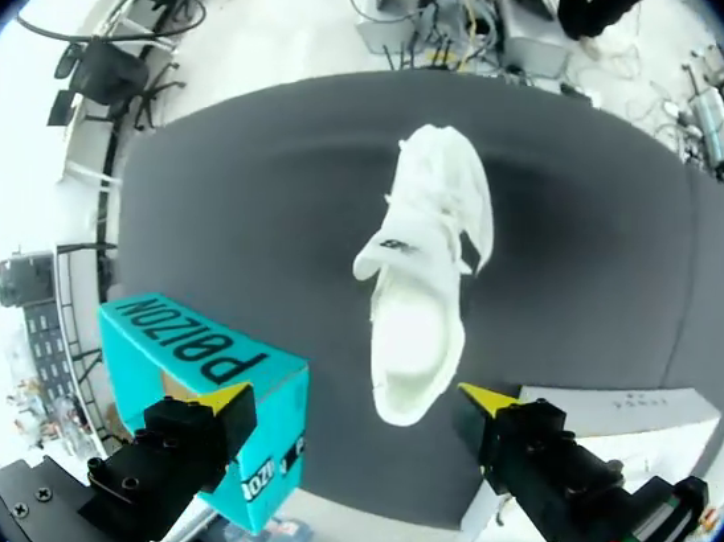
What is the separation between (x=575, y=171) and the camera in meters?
0.243

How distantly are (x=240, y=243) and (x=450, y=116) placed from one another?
339 mm

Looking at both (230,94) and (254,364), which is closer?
(254,364)

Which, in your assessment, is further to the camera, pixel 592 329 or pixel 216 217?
pixel 216 217

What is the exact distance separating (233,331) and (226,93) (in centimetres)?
161.8

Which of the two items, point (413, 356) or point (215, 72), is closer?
point (413, 356)

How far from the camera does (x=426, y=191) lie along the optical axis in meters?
0.229

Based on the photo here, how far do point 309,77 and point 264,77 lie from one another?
1.045ft

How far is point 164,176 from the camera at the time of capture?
454mm

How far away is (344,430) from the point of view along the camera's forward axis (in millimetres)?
366

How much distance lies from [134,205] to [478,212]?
2.375ft

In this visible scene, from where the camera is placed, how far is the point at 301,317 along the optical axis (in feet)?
1.211

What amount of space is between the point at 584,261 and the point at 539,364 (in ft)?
0.440

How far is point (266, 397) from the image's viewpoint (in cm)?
27.5

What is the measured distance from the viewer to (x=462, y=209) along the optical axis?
0.773 feet

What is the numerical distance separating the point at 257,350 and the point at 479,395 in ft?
1.130

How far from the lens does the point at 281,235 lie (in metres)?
0.368

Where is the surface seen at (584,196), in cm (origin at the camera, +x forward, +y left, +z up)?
(24.2, -25.9, 9.1)

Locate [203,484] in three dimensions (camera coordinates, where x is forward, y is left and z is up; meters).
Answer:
(0.057, 0.049, -0.065)

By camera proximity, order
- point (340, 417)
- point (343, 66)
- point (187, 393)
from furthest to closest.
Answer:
point (343, 66), point (187, 393), point (340, 417)

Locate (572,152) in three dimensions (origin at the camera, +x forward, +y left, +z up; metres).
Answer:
(0.241, -0.250, 0.145)

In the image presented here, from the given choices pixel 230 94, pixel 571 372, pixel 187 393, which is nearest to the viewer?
pixel 571 372

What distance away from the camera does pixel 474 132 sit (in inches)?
10.96
